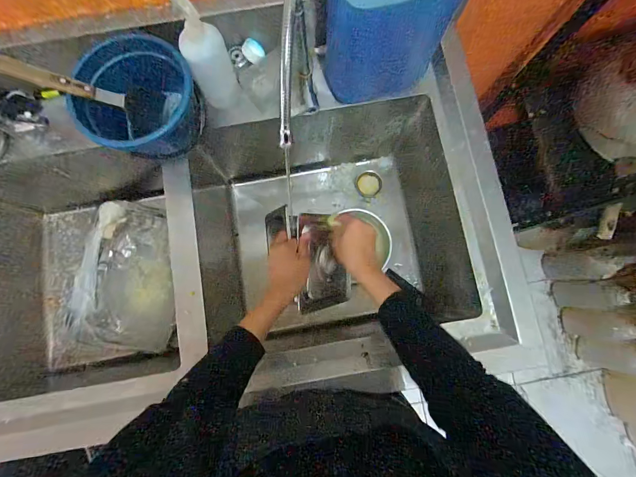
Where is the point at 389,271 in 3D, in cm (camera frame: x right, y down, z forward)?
(18.1, 8.3, 79.1)

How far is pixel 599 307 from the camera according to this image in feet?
3.858

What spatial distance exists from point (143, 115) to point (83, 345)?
621 millimetres

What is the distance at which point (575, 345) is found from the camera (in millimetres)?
1261

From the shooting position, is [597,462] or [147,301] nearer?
[147,301]

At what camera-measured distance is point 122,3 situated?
0.524 metres

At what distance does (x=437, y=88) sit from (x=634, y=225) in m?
0.930

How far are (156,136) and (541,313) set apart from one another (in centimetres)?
155.9

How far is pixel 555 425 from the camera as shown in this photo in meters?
1.324

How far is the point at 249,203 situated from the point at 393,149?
1.451 feet

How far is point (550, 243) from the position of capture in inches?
50.82

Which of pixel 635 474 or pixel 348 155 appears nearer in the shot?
pixel 348 155

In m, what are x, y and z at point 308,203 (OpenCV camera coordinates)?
(-0.027, -0.102, 0.913)

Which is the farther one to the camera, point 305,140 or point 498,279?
point 305,140

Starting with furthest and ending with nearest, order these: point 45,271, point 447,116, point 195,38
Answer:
point 45,271 → point 447,116 → point 195,38

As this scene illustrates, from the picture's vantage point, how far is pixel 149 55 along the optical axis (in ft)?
1.726

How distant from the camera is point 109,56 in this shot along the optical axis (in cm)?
50.0

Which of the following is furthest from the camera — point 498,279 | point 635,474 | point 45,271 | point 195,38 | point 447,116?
point 635,474

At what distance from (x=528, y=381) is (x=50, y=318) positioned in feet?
5.910

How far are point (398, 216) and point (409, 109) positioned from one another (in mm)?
299

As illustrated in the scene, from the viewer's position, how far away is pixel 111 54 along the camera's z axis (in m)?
0.500

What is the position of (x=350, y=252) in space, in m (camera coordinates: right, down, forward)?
(0.053, 0.022, 0.505)

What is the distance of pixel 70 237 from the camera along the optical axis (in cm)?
89.2
